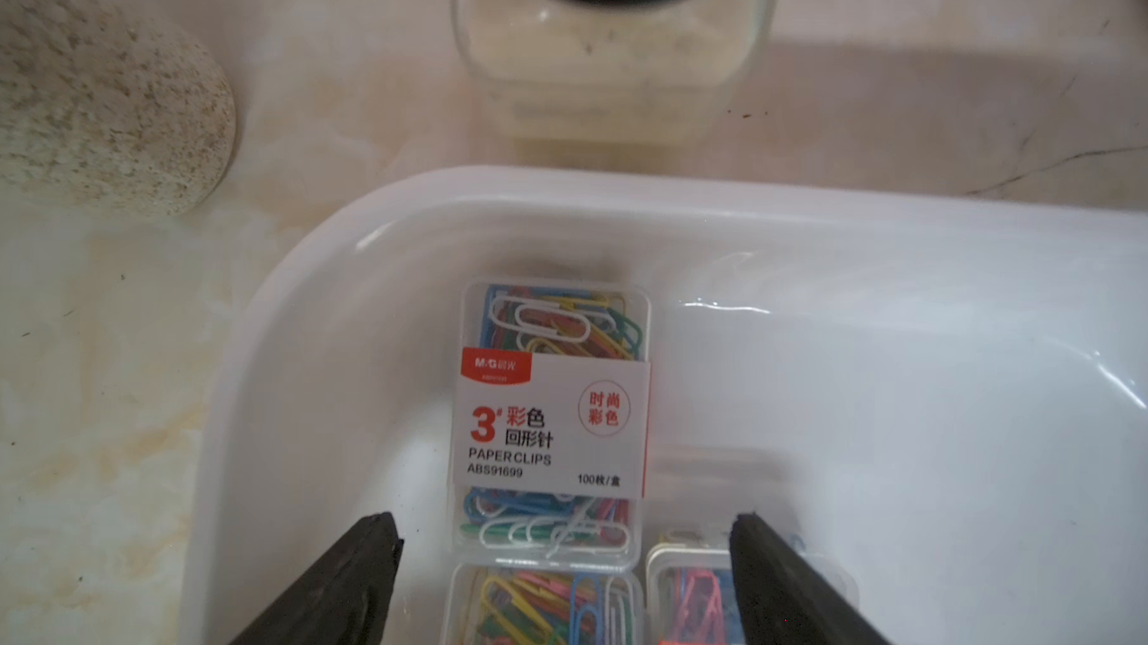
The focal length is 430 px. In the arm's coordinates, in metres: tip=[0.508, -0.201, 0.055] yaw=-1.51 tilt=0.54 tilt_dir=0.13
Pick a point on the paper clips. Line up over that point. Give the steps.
Paper clips: at (552, 423)
Spot straight below the gripper: (554, 521)
Offset right in the picture ≈ 0.000 m
Offset up in the picture ≈ 0.023 m
Picture right, in the arm's axes = (cos(yaw), sin(yaw)) = (cos(-1.51), sin(-1.51)) = (0.061, -0.998)
Picture up, in the arm's axes = (-sin(yaw), cos(yaw)) = (0.998, 0.061)
Move = offset right × picture right + offset up × picture up = 0.000 × (0.061, -0.998) + 0.023 × (0.998, 0.061) = (0.023, 0.001) m
Goal = tip + move = (0.508, -0.201) + (0.023, 0.001) = (0.531, -0.200) m
Distance to move = √(0.023² + 0.001²) = 0.023 m
Lined up to begin with (within 0.02 m)? 0.023 ≥ 0.02, so no
